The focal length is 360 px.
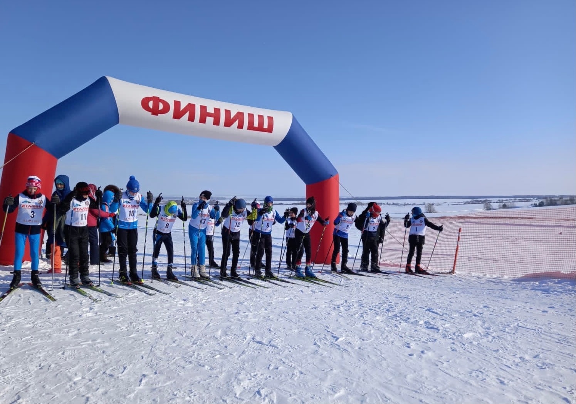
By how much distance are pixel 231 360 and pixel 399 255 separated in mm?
10001

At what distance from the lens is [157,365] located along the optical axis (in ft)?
10.2

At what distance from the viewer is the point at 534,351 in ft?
11.9

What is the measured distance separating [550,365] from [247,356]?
111 inches

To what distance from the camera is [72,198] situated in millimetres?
5719

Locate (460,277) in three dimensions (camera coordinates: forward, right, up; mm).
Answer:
(8344, 4015, -1762)

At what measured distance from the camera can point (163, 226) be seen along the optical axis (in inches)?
263

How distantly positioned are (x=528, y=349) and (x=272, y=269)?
5764 millimetres

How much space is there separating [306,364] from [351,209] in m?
5.40

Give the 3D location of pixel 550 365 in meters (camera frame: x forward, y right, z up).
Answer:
(3.33, 2.43, -1.51)

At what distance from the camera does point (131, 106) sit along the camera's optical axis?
7.75 m

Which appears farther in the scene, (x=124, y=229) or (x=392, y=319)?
(x=124, y=229)

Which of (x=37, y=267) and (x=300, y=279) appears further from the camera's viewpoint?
(x=300, y=279)

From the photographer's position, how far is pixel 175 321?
4270 mm

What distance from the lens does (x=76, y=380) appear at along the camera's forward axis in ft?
9.20

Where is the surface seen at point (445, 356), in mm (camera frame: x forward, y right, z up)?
(3457, 1519, -1489)

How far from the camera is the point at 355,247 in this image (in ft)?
44.0

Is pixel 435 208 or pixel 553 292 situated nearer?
pixel 553 292

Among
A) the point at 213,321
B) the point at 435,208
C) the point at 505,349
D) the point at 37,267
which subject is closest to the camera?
the point at 505,349

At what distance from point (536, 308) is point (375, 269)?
3782mm

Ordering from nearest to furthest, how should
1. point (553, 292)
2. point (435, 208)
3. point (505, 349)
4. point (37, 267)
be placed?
1. point (505, 349)
2. point (37, 267)
3. point (553, 292)
4. point (435, 208)

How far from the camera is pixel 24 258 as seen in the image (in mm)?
7188

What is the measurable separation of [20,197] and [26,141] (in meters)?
2.08
